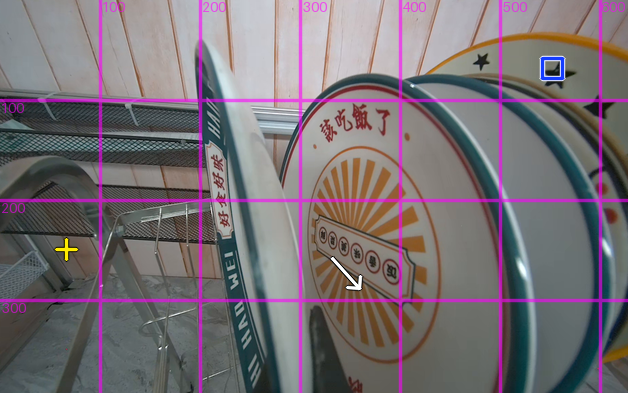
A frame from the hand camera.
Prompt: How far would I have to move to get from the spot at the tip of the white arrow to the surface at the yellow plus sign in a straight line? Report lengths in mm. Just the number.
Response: 673

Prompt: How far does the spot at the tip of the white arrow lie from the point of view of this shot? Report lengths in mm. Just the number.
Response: 151

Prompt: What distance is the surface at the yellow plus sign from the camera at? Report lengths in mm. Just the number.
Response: 479

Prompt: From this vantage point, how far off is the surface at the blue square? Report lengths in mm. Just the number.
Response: 149

